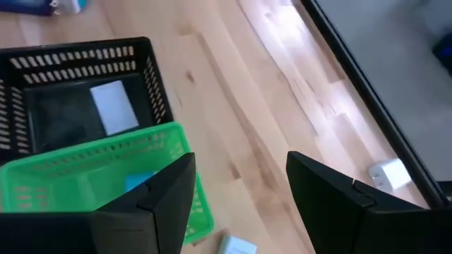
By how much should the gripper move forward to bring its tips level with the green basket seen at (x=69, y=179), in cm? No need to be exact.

11 cm.

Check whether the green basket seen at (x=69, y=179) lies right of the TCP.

No.

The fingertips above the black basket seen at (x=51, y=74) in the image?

No.

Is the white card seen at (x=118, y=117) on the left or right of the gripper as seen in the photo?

Left.

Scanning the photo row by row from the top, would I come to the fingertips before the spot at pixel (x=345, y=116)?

No.

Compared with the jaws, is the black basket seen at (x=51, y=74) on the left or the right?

Left.

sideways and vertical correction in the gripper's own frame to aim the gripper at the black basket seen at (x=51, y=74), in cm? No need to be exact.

Left 20 cm, then up 2 cm.

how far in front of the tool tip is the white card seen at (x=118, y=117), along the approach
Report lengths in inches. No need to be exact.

6 in.

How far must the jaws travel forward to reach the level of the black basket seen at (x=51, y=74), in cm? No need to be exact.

16 cm.

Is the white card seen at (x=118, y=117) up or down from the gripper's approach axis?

Down.

